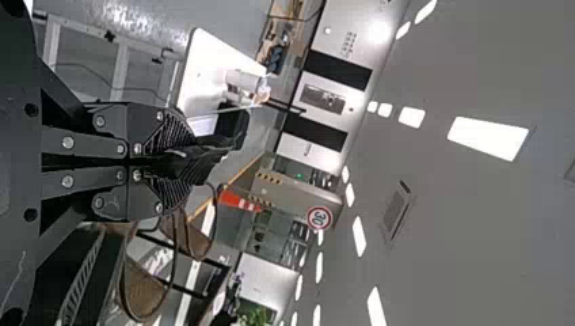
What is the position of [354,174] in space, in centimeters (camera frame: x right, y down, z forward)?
(185.8, 35.2, 818.4)

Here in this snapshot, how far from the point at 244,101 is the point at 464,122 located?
2.76 m

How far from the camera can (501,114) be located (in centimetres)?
265.7

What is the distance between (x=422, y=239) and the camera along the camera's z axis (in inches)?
128.34

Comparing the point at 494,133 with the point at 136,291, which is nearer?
the point at 136,291

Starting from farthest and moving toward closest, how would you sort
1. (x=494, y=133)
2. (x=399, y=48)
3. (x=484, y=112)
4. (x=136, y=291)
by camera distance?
(x=399, y=48) → (x=484, y=112) → (x=494, y=133) → (x=136, y=291)

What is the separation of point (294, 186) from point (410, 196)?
456.5cm

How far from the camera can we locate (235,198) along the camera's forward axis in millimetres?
4916

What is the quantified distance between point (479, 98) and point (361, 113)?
6.58 meters

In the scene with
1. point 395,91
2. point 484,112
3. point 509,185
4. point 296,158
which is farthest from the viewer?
point 296,158

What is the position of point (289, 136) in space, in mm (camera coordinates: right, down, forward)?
(55, -865, 10022)

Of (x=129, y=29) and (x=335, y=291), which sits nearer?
(x=129, y=29)

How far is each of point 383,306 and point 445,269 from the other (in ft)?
4.28

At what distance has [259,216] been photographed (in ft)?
36.67

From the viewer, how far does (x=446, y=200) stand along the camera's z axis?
304.3cm

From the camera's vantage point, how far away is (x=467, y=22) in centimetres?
424.4

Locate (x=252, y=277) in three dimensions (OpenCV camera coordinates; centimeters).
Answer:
(-124.9, 414.0, 1045.9)

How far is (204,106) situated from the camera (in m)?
1.28

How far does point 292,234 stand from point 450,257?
8.79 m

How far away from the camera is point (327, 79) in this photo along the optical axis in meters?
9.55

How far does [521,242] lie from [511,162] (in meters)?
0.67

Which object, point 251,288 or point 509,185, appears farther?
point 251,288

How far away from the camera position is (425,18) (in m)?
6.90
